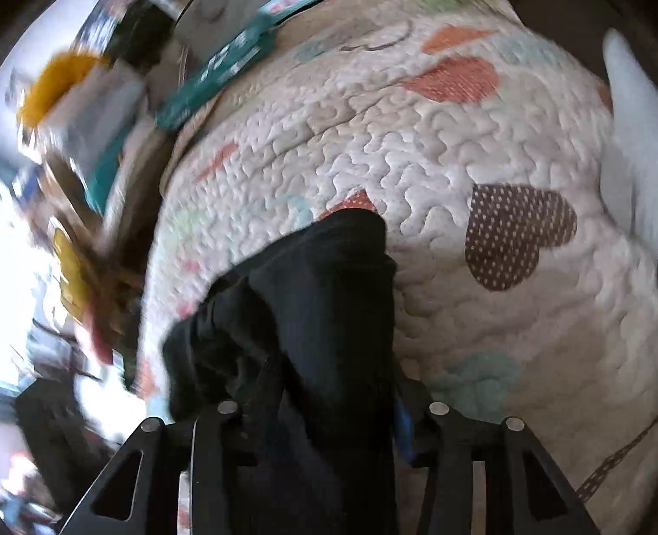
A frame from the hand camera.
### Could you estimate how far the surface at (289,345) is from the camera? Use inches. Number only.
3.9

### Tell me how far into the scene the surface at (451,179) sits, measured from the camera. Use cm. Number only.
15.7

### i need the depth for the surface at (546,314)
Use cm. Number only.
10.1

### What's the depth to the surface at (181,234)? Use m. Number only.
0.321

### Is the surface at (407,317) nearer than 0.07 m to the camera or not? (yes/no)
no

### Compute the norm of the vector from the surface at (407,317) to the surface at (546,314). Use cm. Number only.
8.0

